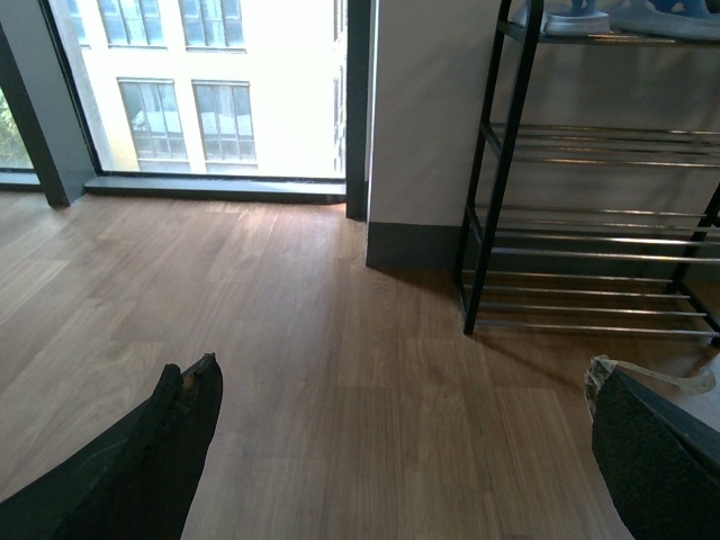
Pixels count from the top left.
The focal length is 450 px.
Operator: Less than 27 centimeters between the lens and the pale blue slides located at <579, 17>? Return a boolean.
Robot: False
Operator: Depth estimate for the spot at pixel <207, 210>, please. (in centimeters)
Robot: 131 centimeters
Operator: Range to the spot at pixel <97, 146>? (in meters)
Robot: 1.42 meters
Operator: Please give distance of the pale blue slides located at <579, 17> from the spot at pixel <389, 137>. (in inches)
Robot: 15 inches
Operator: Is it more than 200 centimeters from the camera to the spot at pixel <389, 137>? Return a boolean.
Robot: False
